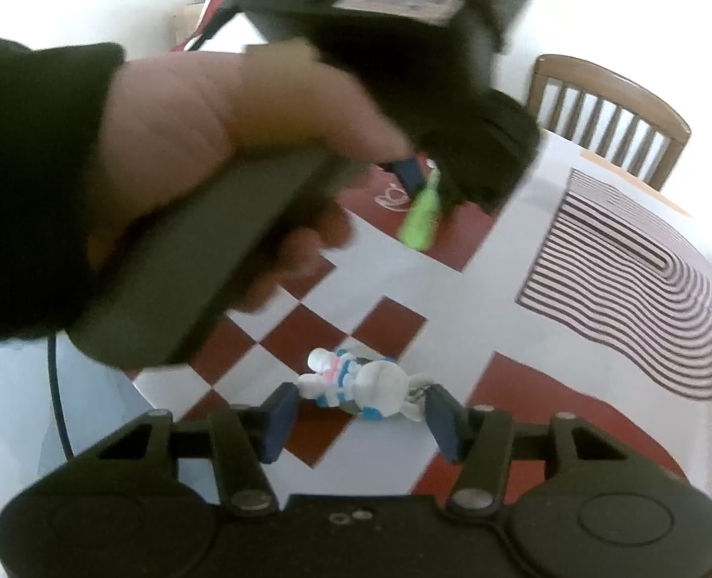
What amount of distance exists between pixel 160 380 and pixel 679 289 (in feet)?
1.176

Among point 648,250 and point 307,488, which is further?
point 648,250

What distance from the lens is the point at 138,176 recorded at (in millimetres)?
71

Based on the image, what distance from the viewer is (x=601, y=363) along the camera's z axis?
7.05 inches

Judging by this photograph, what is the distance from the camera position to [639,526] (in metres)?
0.038

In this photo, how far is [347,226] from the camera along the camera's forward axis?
0.133 meters

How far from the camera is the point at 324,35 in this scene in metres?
0.091

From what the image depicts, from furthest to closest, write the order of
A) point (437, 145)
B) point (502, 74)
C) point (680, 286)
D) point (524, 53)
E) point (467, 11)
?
point (502, 74)
point (524, 53)
point (680, 286)
point (437, 145)
point (467, 11)

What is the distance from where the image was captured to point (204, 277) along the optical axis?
92 mm

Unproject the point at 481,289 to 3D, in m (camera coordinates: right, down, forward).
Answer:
(0.074, 0.000, 0.214)

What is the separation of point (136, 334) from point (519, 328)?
186 millimetres

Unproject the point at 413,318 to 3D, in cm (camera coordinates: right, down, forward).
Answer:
(3.1, 1.6, 20.0)

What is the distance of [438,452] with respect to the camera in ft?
0.500

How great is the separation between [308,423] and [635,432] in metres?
0.175

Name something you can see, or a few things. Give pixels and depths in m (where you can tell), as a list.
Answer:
- red-and-white printed tablecloth (518, 283): 0.218 m
- bright green stick (420, 215)

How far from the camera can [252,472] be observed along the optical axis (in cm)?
6.3

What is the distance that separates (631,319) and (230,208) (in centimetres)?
24.1

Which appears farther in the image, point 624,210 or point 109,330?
point 624,210
